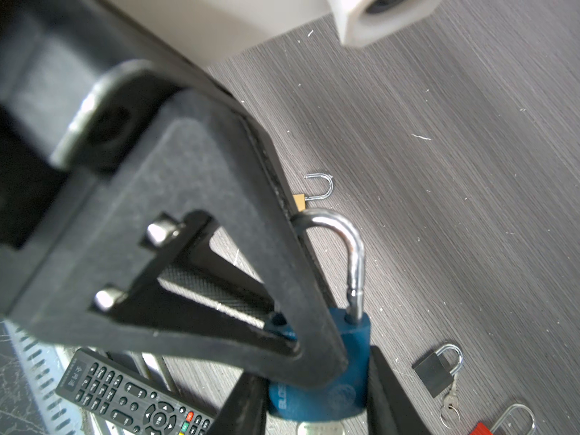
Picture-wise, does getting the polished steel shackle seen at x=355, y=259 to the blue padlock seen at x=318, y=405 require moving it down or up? down
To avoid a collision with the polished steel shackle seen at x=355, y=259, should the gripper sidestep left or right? left
